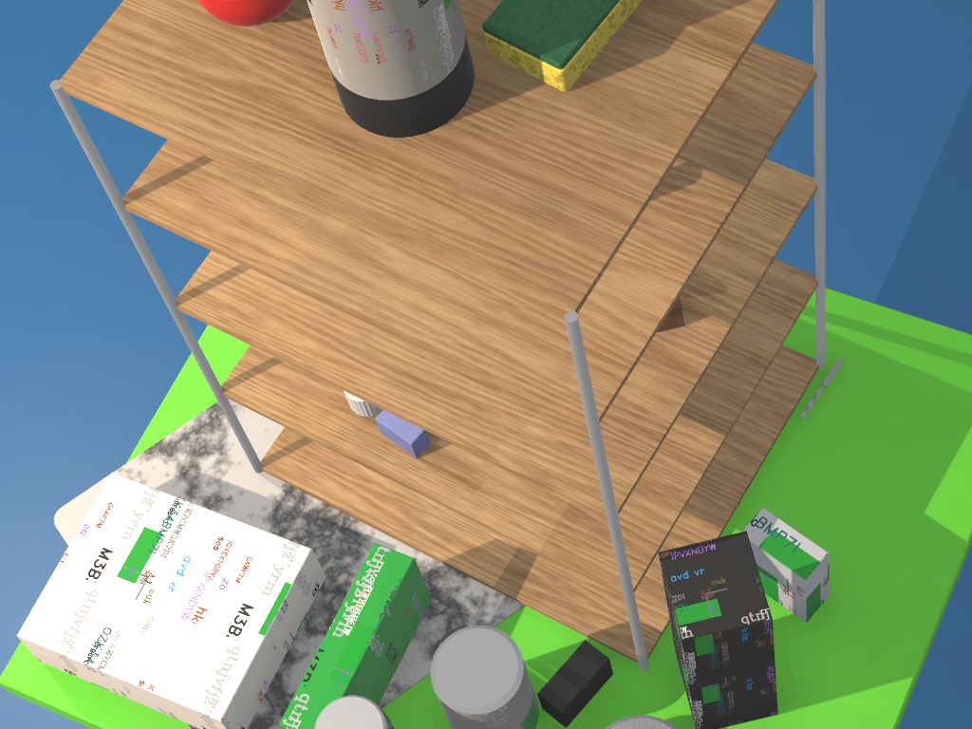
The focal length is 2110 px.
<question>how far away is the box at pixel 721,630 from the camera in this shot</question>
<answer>Around 1.54 m.</answer>
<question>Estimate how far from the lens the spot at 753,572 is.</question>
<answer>Around 1.55 m.</answer>
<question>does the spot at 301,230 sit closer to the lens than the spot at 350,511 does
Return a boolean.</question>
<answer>True</answer>
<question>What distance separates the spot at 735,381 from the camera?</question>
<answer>Around 1.70 m.</answer>
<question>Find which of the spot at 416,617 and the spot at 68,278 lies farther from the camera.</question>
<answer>The spot at 68,278.</answer>
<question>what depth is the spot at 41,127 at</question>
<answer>Around 3.14 m.</answer>
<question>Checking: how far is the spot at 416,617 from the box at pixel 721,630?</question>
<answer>Around 0.33 m.</answer>
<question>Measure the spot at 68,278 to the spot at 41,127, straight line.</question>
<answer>Around 0.28 m.</answer>
